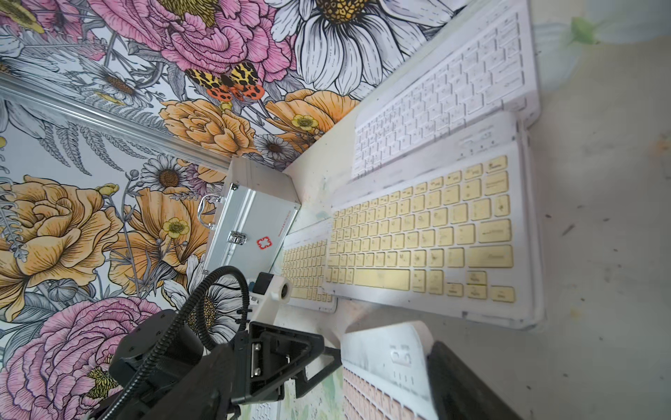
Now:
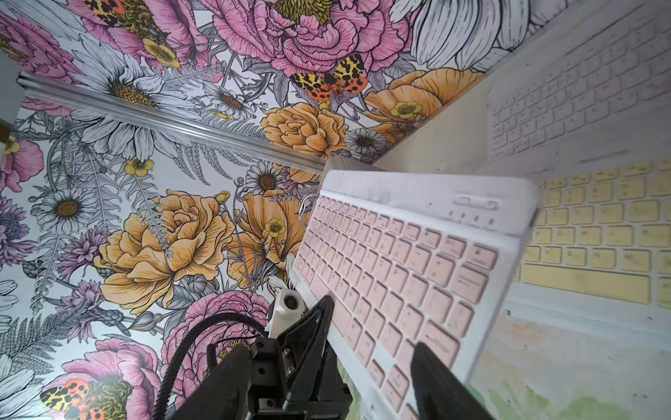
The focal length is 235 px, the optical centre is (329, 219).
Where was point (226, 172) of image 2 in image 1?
[116, 163]
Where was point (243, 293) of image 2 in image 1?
[129, 299]
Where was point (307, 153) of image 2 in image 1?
[217, 152]
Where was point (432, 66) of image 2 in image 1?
[318, 87]
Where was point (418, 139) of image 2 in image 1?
[314, 151]
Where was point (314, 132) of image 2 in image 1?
[221, 132]
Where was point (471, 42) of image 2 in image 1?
[344, 73]
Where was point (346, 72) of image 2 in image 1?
[242, 78]
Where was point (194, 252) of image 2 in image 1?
[61, 252]
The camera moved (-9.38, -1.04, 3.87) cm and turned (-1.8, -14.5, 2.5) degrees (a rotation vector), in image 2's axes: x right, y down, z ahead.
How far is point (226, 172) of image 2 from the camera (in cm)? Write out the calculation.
Same point in image 1: (116, 163)
Lens distortion: small
Corrected for the turn = (116, 163) rotated by (1.8, 14.5, -2.5) degrees = (203, 172)
Shift in x = 203 − 226 = -23 px
Pixels from centre = 203 − 329 = -126 px
Depth = (focal length × move right − pixels from centre × move ahead) / shift = (235 × (-9.38) − (-126) × 3.87) / (-23) = (-2204.3 − (-487.62)) / (-23) = -1716.68 / (-23) = 74.6 cm
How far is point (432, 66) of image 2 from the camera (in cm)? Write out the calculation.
Same point in image 1: (318, 87)
Lens distortion: small, but non-square pixels can throw off triangulation
Estimated depth ≈ 39.9 cm
